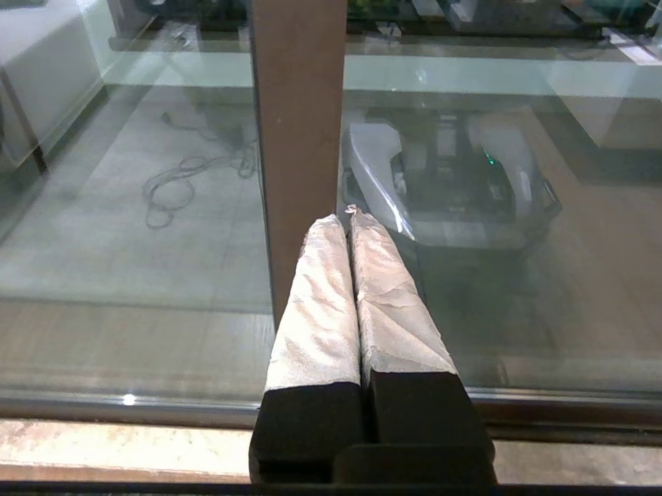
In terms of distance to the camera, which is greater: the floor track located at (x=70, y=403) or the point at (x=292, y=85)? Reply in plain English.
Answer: The floor track located at (x=70, y=403) lies farther out.
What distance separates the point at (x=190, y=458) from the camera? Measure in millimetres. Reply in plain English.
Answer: Depth: 888mm.
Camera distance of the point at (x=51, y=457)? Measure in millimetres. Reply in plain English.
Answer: The depth is 874mm.
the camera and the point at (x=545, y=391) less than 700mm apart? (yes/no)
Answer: no
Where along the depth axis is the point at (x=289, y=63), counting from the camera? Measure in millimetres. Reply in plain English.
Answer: It's roughly 387mm from the lens.
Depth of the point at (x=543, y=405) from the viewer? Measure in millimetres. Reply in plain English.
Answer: Roughly 948mm from the viewpoint.
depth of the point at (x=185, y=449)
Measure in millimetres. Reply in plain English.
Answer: Maybe 899mm.
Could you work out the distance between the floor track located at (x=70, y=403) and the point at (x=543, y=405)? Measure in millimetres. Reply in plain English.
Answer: Estimated: 997mm.
